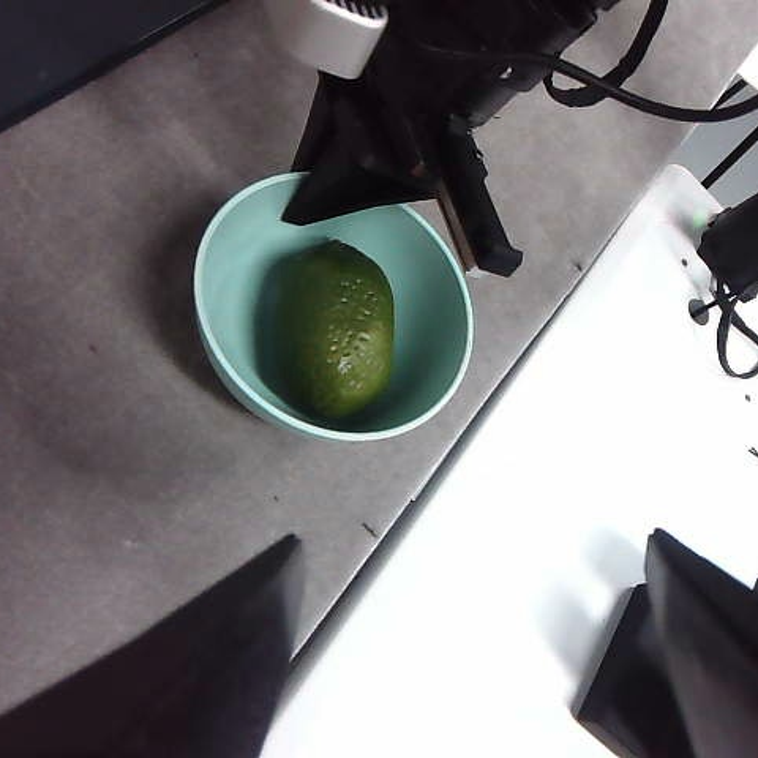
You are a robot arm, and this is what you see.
Check the distance from my fingertips to the whole avocado. (in metres) Number only. Answer: 0.189
How far forward of the tool tip is the bowl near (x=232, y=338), along the tool axis, in metres? Number only. Answer: 0.200
Would a move to the left bring the gripper in line with the bowl? (yes/no) Answer: yes
